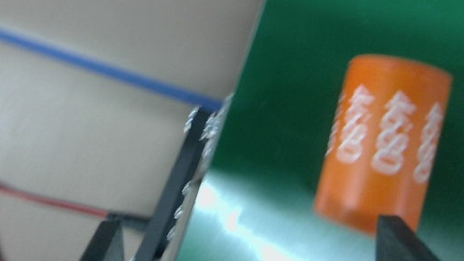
* **gripper aim correction toward the orange cylinder near 391,108:** Right 6.8 centimeters, then up 4.0 centimeters
